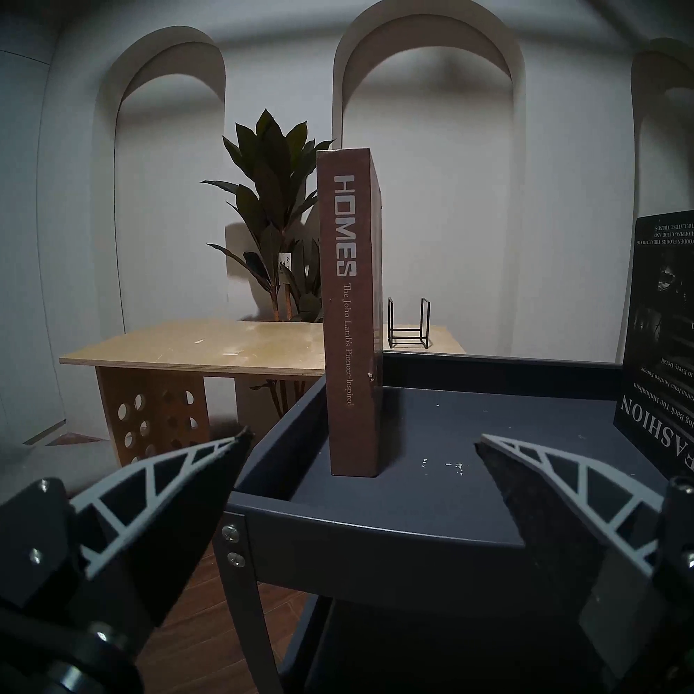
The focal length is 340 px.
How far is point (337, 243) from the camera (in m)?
0.258
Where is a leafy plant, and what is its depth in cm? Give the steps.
Location: (275, 160)
Endpoints: (260, 286), (269, 113)
Size in pixels = sqrt((269 - 260)**2 + (286 - 113)**2) = 173 px
Physical size ~ 64.2 cm
Depth = focal length * physical size / size in pixels = 340 * 64.2 / 173 = 126.2 cm
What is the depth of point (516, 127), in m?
1.383
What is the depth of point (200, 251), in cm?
168.5
